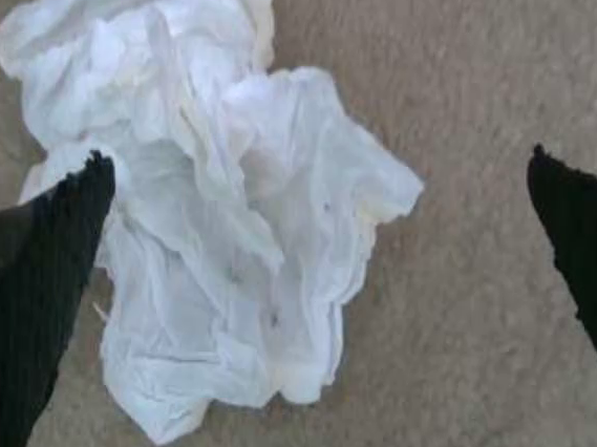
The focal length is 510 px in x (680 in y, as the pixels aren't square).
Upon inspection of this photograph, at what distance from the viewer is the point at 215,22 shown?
0.440 feet

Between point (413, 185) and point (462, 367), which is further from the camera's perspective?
point (462, 367)

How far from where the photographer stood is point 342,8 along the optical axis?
15.1 cm

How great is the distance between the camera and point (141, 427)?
13.5cm

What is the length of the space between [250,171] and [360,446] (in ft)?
0.209

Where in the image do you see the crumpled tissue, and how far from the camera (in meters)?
(198, 187), 0.132 meters

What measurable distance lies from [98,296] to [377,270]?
0.081m

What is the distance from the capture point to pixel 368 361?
144 mm

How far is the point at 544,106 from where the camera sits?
0.148 m

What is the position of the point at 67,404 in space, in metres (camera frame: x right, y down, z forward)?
(-0.066, 0.038, 0.145)

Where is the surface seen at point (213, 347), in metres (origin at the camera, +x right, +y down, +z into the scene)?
(-0.022, 0.024, 0.134)

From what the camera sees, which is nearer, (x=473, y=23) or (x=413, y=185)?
(x=413, y=185)

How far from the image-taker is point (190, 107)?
13.2 cm

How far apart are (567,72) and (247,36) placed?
3.67 inches

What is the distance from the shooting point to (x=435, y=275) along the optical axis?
0.145 m

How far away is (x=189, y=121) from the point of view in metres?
0.131
